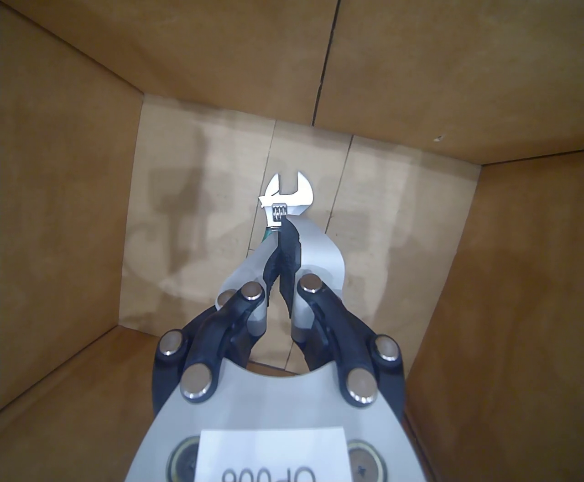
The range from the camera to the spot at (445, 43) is 8 cm.
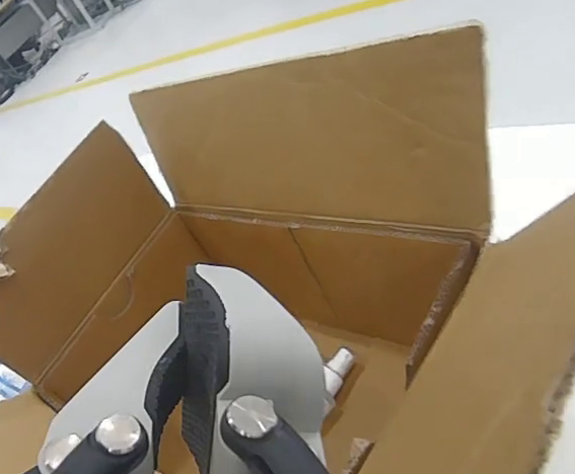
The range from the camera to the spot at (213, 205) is 45 cm.
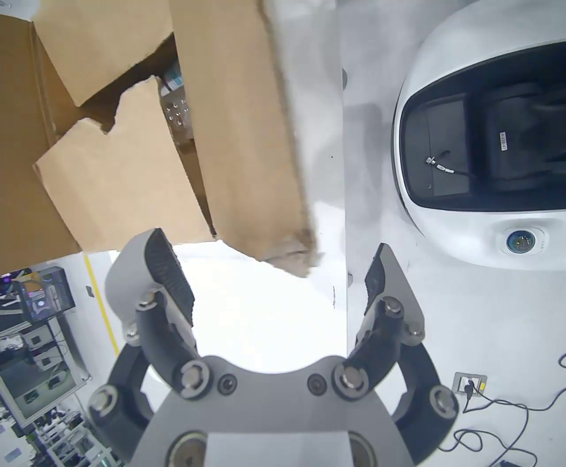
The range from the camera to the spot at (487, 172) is 48 cm.
